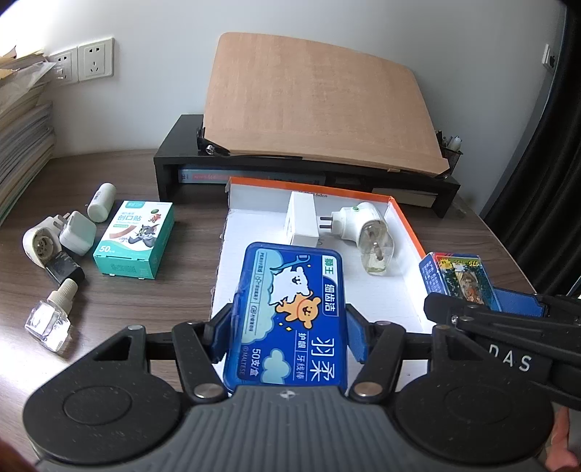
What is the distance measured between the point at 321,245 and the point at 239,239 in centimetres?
10.2

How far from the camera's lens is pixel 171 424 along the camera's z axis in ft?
0.150

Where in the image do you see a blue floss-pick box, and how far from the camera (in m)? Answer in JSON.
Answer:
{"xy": [287, 312], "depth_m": 0.131}

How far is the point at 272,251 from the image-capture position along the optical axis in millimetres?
154

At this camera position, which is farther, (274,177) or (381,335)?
(274,177)

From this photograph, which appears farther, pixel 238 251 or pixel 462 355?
pixel 238 251

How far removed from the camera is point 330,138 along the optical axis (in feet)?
1.123

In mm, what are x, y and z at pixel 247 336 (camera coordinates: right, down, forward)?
(-19, 41, 121)

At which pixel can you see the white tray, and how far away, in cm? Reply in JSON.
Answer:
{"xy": [407, 291], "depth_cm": 30.5}

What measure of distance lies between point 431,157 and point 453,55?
1.097 ft

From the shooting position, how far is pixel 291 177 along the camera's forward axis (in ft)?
1.385

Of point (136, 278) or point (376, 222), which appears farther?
point (376, 222)

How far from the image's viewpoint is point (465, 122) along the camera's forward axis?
54.8 centimetres

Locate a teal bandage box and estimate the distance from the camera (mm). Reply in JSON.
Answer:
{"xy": [134, 240], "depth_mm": 258}

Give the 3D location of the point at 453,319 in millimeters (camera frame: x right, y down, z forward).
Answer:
(92, 40, 129)

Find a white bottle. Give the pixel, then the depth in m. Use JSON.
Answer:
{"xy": [102, 202], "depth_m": 0.297}

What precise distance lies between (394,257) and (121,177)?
457 millimetres

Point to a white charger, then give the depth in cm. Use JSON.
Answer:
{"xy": [76, 232], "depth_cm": 24.2}

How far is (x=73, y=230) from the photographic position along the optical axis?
0.779ft

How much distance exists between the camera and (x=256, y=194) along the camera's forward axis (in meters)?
0.353

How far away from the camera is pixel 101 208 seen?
0.294 metres

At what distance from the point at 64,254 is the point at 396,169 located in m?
0.450

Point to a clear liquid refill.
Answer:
(51, 320)
